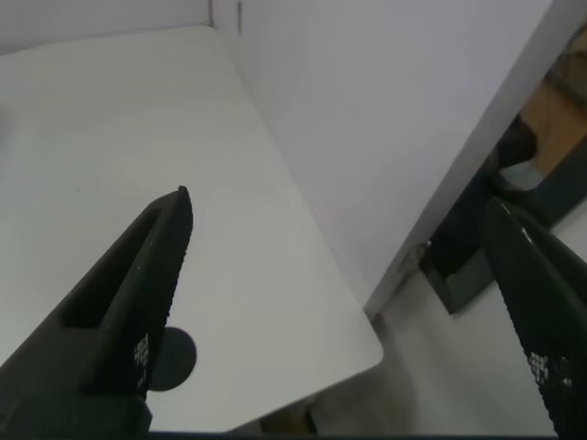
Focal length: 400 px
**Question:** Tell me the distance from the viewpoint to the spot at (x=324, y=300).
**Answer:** Its depth is about 0.416 m.

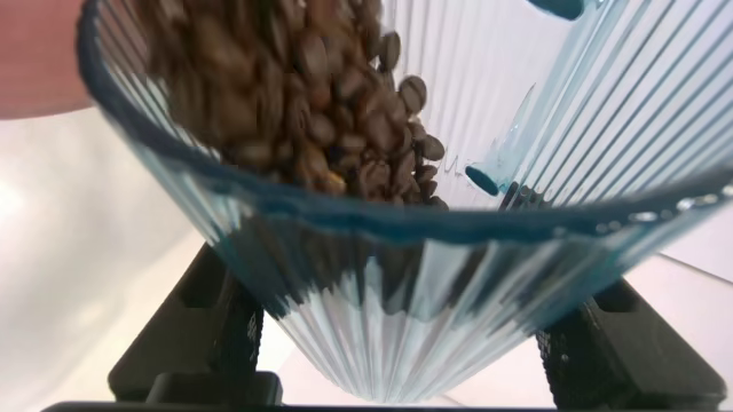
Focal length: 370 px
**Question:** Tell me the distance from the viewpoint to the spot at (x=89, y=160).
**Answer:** Its depth is about 0.162 m.

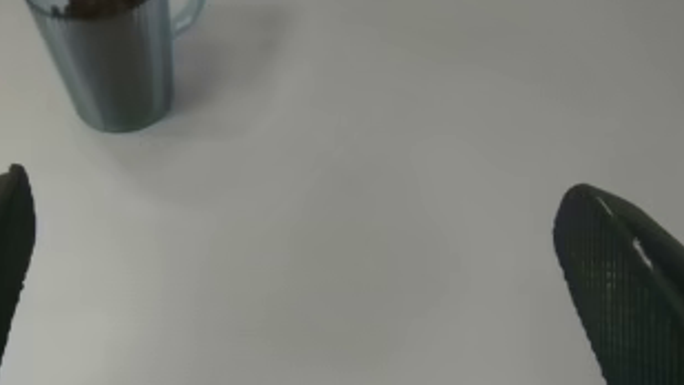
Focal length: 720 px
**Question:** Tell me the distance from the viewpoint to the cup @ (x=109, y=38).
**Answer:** Its depth is about 0.399 m.

